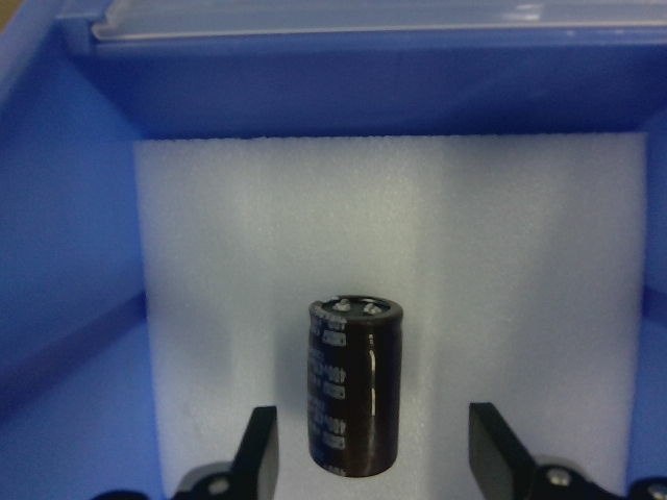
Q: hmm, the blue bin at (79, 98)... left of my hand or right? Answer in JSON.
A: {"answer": "left"}
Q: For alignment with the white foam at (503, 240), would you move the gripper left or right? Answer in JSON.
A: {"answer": "right"}
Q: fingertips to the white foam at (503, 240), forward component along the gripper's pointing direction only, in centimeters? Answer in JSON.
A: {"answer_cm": 2.9}
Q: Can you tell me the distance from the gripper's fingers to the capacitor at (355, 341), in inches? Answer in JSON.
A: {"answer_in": 1.2}
